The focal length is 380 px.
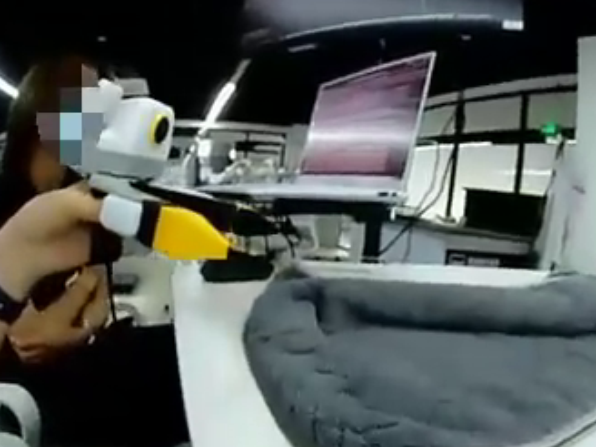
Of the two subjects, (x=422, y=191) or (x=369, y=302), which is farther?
(x=422, y=191)

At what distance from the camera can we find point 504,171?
3901 mm

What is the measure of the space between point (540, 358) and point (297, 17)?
0.77m

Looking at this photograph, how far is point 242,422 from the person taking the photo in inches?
6.98

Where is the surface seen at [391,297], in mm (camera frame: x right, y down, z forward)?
(75, 58, 297)

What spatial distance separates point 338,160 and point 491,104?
4.29m

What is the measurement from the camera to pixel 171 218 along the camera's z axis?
0.23m

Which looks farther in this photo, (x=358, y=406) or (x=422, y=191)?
(x=422, y=191)

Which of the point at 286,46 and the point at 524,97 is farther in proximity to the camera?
the point at 524,97

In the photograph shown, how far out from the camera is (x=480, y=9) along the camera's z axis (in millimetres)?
508

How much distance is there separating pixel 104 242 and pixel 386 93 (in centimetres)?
53.7

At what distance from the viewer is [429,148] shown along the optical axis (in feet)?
16.82

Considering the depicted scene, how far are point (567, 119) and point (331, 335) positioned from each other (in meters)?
4.07

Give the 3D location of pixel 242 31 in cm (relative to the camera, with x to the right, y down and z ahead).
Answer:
(-14.8, -46.9, 84.6)

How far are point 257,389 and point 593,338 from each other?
32.1cm

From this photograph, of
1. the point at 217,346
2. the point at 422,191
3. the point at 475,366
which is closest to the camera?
the point at 475,366

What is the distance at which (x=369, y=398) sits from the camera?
0.17 meters

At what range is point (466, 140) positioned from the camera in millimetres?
4506

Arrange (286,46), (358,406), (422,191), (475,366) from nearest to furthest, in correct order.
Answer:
(358,406)
(475,366)
(286,46)
(422,191)

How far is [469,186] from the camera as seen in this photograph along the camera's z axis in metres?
4.40

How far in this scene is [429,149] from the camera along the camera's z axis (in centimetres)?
512.6

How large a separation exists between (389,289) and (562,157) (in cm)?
275.9

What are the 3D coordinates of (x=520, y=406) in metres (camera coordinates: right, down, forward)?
(0.122, 0.096, 0.168)
